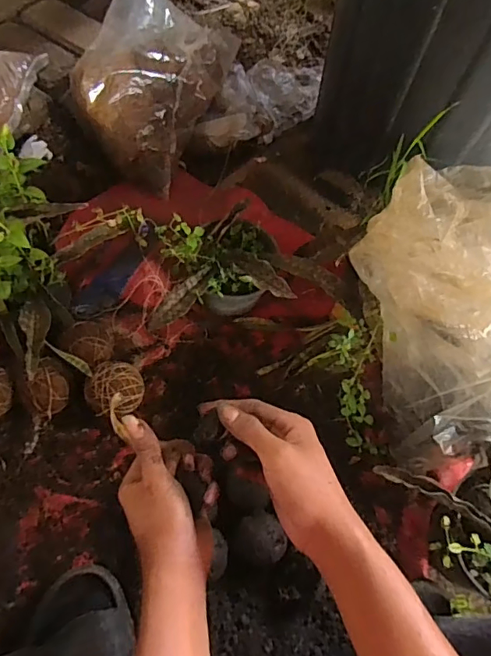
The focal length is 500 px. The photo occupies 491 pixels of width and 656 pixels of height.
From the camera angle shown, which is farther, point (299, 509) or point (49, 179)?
point (49, 179)

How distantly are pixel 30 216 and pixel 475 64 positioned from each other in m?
0.540

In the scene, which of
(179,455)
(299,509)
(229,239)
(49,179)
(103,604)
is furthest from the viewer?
(49,179)

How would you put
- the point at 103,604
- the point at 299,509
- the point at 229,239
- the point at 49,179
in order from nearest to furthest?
the point at 299,509 < the point at 103,604 < the point at 229,239 < the point at 49,179

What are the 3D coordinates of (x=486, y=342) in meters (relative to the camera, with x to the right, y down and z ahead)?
(0.242, 0.012, 0.507)

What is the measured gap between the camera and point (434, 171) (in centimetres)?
62.7

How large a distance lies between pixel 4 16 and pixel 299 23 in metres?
0.636

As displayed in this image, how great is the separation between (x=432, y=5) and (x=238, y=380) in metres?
0.521

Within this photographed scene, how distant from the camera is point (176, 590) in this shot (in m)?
0.361

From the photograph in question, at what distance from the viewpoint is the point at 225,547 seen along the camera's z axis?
1.928 feet

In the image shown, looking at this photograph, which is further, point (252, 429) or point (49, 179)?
point (49, 179)

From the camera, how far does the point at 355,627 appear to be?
0.340 metres

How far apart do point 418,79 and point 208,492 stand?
53.9 cm

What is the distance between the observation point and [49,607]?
0.553 m

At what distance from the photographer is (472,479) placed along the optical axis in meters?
0.609

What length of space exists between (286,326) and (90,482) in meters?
0.349

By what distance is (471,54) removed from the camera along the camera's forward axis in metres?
0.547

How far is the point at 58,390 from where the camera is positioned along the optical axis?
644 millimetres

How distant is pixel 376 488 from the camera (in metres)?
0.678

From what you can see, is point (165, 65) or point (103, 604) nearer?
point (103, 604)

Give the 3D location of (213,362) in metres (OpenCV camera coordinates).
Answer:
(-0.047, 0.048, 0.733)

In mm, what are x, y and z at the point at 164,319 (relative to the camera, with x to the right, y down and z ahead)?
(-102, -13, 620)

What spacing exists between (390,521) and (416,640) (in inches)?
14.26
